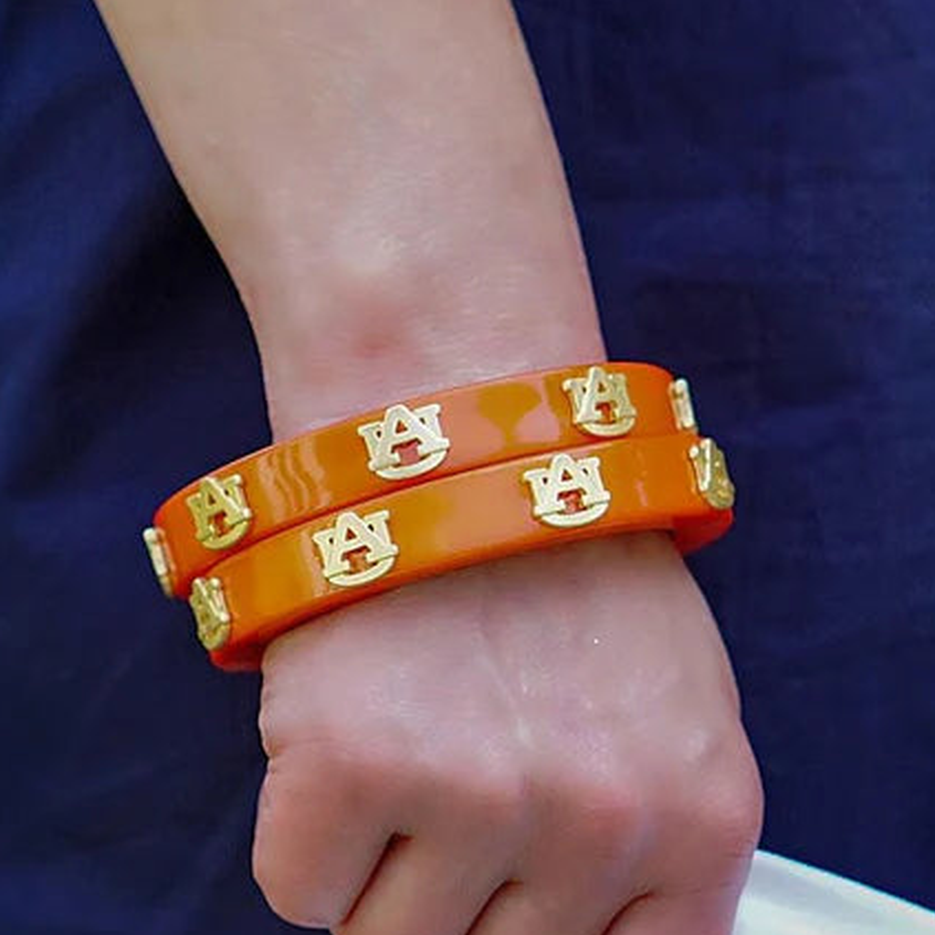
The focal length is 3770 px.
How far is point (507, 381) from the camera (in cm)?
51.2
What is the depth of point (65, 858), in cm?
62.3
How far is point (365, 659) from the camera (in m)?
0.509
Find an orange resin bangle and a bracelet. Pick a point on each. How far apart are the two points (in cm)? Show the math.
Orange resin bangle: at (405, 456), depth ≈ 50.9 cm
Bracelet: at (463, 533), depth ≈ 50.5 cm
Difference in the image plane ≈ 1.3 cm
Depth difference = 50.9 − 50.5 = 0.4 cm
Distance = √(difference in the image plane² + depth difference²) = √(1.3² + 0.4²) = 1.4 cm
